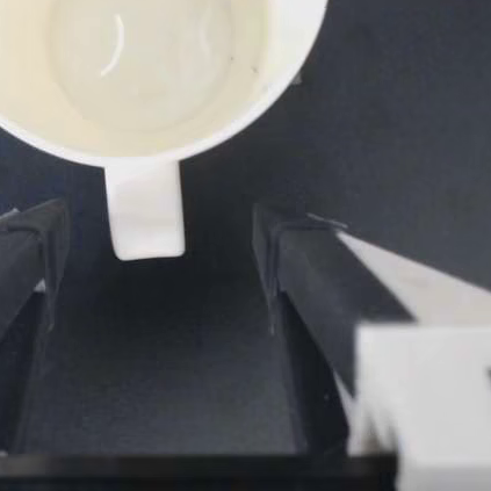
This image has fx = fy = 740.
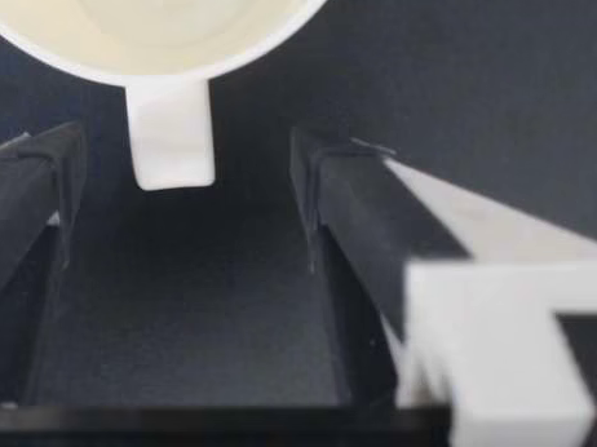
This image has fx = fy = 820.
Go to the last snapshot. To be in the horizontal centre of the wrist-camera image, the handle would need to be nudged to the right.
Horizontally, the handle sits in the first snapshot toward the left.
